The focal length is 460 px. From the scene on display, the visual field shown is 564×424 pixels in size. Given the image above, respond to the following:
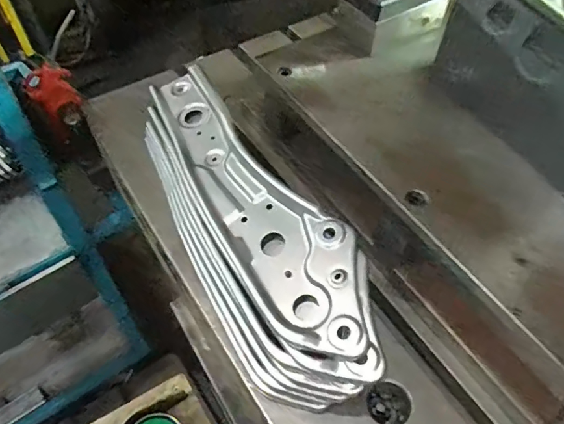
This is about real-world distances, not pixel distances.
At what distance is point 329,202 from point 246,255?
19.4 centimetres

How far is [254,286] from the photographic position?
1.484 feet

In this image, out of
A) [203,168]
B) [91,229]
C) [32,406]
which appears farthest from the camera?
[32,406]

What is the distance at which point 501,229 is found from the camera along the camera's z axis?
0.481 meters

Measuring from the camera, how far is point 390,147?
52.0 centimetres

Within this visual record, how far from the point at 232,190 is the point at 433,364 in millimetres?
293

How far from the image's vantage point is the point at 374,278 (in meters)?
0.543

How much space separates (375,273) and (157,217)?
1.266ft

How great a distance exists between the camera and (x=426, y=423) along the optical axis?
469 millimetres

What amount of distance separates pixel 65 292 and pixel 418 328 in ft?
2.436

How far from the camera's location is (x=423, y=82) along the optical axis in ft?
1.891

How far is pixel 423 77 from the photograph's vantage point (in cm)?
58.1

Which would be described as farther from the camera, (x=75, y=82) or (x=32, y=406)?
(x=75, y=82)

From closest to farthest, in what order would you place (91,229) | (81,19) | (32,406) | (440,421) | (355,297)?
1. (355,297)
2. (440,421)
3. (91,229)
4. (32,406)
5. (81,19)

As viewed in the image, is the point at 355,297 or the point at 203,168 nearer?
the point at 355,297

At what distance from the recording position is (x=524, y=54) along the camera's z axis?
462 millimetres

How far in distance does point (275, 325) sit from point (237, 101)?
0.424 metres

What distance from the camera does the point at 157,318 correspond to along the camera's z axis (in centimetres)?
141.5

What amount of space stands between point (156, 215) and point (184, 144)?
24.0 centimetres

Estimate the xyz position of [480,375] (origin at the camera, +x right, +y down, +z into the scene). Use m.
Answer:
(0.208, 0.172, 0.485)

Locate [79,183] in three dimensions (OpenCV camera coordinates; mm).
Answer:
(-353, -50, 804)

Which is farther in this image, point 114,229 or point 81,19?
point 81,19

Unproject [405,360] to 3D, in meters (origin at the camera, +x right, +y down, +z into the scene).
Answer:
(0.139, 0.166, 0.517)
